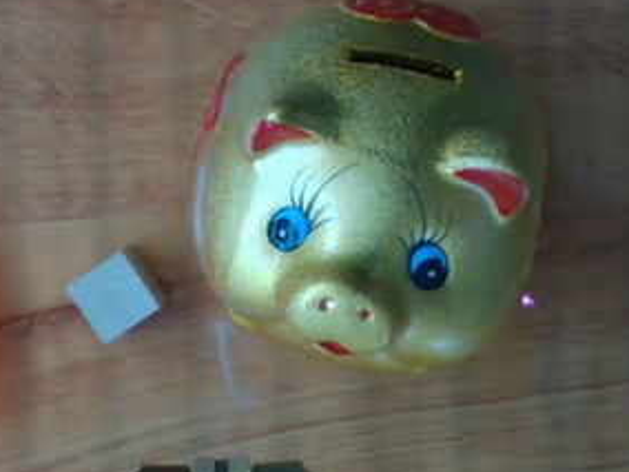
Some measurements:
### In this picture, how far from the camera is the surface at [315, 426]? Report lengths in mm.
458 mm

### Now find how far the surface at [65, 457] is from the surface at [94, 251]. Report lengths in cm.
9.5 cm

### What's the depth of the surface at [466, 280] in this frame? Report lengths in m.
0.324 m

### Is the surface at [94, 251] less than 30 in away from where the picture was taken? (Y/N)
Y

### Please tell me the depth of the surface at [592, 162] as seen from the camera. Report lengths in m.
0.457 m

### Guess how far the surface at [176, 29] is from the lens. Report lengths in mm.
444 mm

